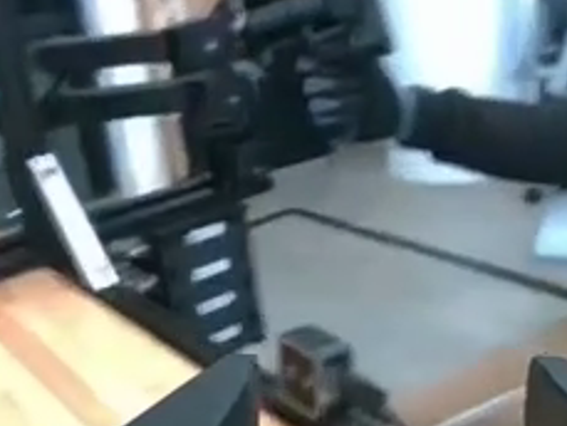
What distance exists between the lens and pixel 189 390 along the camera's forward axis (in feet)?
0.303

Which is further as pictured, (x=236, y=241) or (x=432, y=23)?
(x=432, y=23)

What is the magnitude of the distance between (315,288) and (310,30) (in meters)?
1.899

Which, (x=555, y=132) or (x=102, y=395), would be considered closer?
(x=102, y=395)

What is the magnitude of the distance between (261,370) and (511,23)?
3000mm

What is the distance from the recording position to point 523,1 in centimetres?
326.9

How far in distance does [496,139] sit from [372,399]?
450 mm

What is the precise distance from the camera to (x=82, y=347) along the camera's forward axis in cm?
65.6

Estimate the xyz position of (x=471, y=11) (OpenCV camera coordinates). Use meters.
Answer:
(0.762, -0.811, 3.241)

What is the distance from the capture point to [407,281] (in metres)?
2.619

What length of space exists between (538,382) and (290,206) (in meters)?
3.402

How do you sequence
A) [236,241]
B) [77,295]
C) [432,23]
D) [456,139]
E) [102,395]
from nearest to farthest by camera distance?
[102,395], [77,295], [456,139], [236,241], [432,23]

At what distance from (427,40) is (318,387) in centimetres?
296.9

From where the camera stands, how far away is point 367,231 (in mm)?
3092

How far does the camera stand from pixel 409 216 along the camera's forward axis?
125.60 inches

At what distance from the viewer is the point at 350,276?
106.91 inches

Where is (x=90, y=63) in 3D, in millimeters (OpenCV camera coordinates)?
(-194, -150, 826)

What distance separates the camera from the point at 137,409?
55.5cm

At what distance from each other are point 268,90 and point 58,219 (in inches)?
9.56

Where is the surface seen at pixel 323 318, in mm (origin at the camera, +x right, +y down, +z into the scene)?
(122, 320, 2416)

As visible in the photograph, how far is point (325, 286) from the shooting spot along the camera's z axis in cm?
264.2

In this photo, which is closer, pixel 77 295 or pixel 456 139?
pixel 77 295

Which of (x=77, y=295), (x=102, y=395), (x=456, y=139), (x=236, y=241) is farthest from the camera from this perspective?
(x=236, y=241)
